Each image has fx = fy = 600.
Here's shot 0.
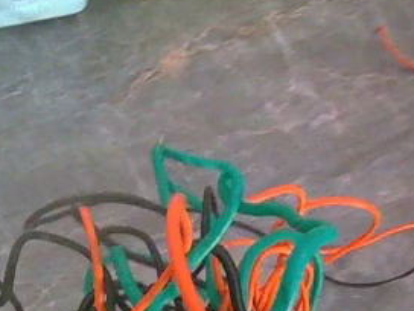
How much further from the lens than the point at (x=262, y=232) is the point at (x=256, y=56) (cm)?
4.3 centimeters
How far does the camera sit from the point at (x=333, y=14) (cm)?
33.8 centimeters
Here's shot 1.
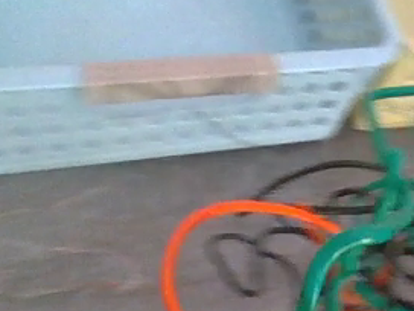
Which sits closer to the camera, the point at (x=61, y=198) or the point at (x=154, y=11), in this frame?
the point at (x=61, y=198)
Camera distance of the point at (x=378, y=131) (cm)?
34.0 centimeters
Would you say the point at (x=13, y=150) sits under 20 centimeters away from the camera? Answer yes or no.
no
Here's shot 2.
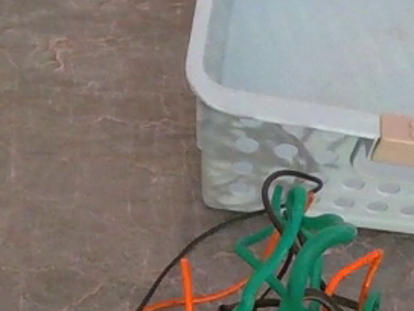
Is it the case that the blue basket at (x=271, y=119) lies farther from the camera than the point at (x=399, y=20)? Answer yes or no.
no
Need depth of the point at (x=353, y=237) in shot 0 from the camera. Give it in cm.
27.9 centimeters
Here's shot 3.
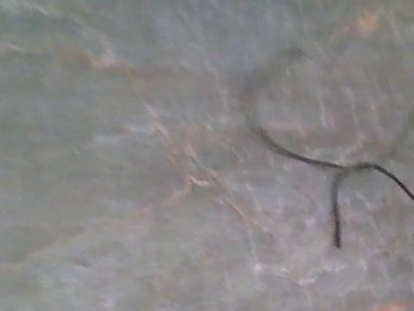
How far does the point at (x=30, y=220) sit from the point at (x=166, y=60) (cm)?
10.1 centimeters
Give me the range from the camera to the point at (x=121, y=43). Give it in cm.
29.7 centimeters
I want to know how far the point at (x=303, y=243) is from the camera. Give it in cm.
30.0 centimeters
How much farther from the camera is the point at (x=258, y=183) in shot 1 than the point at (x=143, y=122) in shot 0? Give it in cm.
4.4 centimeters
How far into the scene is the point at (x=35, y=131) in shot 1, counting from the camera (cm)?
27.6 centimeters
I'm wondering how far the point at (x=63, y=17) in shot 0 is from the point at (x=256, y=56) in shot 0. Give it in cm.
9.2 centimeters
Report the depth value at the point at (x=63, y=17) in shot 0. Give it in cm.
29.4 centimeters
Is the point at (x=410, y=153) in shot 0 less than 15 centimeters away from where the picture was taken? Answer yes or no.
no
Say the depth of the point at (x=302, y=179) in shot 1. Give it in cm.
33.0 centimeters
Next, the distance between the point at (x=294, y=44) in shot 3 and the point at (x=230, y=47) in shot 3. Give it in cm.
3.9 centimeters
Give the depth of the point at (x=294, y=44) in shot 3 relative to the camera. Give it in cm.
33.3 centimeters
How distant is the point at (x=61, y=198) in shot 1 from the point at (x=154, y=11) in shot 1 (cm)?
13.5 centimeters
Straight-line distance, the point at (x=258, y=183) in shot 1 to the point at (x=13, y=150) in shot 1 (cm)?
12.1 centimeters
